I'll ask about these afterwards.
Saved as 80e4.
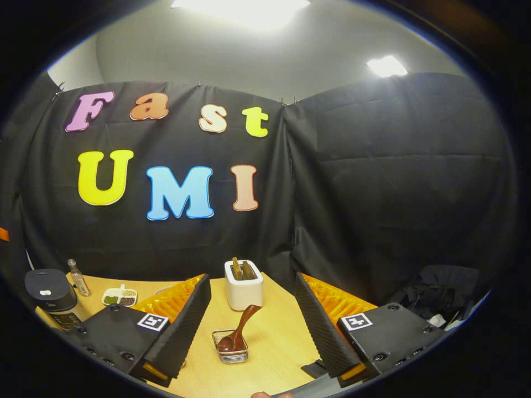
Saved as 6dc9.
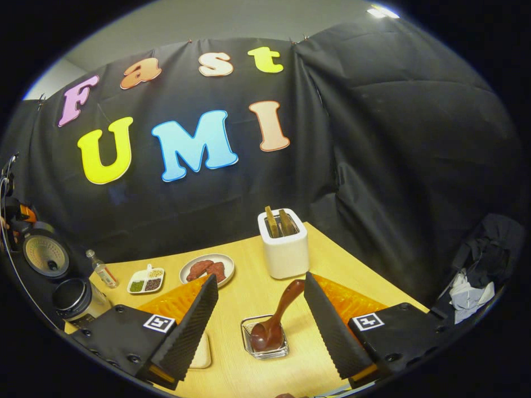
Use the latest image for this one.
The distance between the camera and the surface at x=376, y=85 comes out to 55 centimetres.
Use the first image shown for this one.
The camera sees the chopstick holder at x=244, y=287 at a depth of 53 centimetres.
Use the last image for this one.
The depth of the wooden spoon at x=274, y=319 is 25 centimetres.
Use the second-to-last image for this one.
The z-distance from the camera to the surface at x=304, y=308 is 11 centimetres.
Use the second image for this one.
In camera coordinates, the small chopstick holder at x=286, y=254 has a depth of 46 centimetres.
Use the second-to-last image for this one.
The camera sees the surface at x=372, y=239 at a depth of 78 centimetres.
